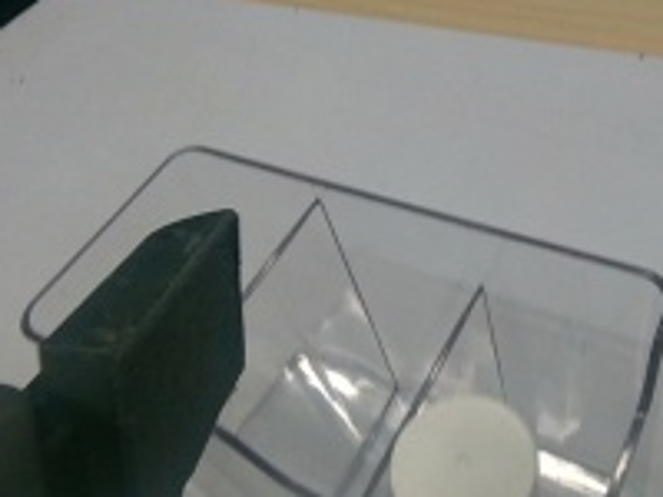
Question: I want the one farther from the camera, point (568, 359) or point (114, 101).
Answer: My answer is point (114, 101).

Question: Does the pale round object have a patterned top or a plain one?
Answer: Its top looks plain, with only a faint small mark near the middle.

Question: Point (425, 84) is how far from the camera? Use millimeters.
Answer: About 344mm.

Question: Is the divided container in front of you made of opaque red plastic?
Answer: No, it's clear and colourless.

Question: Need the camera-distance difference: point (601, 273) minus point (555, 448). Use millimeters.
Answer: About -79mm.

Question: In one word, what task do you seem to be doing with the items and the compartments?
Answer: Sorting

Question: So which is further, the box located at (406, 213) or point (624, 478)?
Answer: The box located at (406, 213), by depth.

